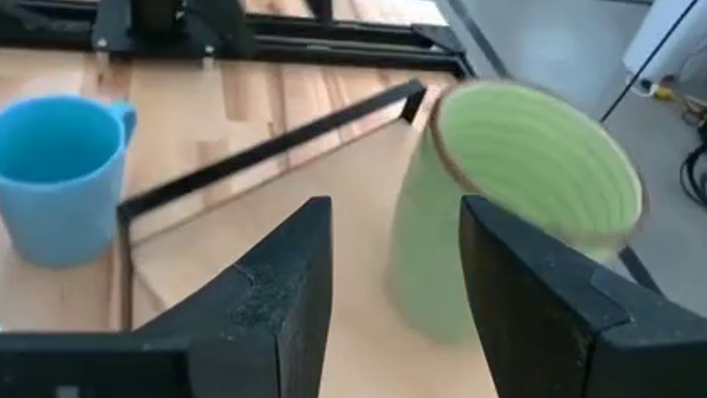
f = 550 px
Measuring horizontal pixel position from the image's left edge, is the blue mug located at 51,144 nearer to that edge than the green mug located at 514,149?
=> Yes
Suppose the blue mug located at 51,144 was the goal and the gripper had been traveling to the left as the camera sees it. Has it stopped short or overshot?
=> Stopped short
